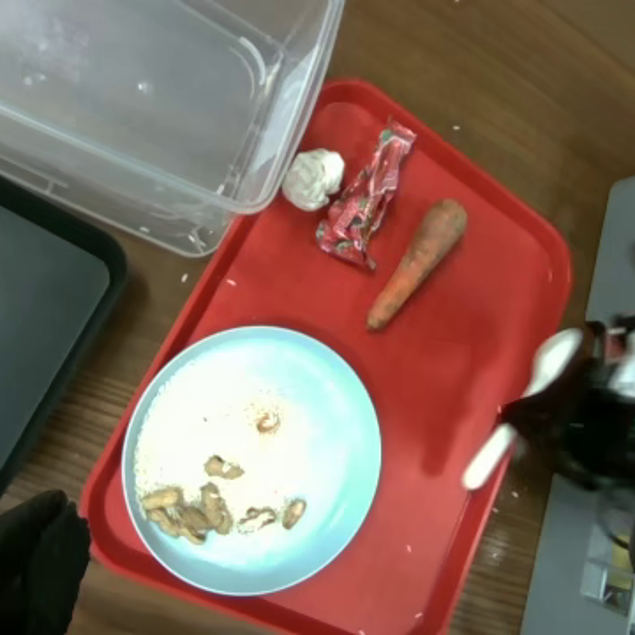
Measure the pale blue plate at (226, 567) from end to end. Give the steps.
Actual size ≈ 18.4 cm
Edge pixels: (251, 327), (251, 595)
Apparent size = 595 - 327 = 268 px
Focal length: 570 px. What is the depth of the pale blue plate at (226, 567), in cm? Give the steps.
Depth = focal length * actual size / apparent size = 570 * 18.4 / 268 = 39.1 cm
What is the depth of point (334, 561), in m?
0.435
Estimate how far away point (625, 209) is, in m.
0.574
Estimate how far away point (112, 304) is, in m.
0.376
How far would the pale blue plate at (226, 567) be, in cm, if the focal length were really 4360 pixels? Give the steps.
Depth = focal length * actual size / apparent size = 4360 * 18.4 / 268 = 299.3 cm
